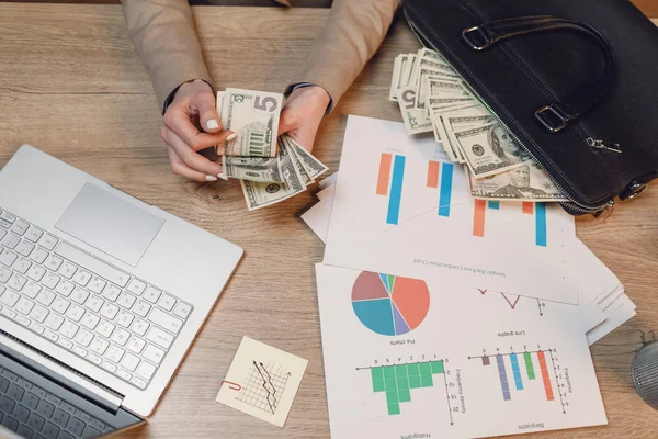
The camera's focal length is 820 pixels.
### Tell me how wide the briefcase handle at (x=546, y=24) is.
A) 32.0 cm
B) 15.6 cm
B)

### What would a ruler say the pile of banknotes at (x=466, y=130) is, lengthwise?
A) 15.7 cm
B) 25.5 cm
C) 9.7 cm
B)

### depth of the pile of banknotes at (x=466, y=130)
A) 94.9 cm
B) 263.5 cm
C) 158.1 cm
A)

### What is the Euclidean distance between the handwritten note on sticky note at (x=262, y=381) and the briefcase zipper at (x=486, y=104)?
A) 40.3 cm
B) 83.4 cm
A)

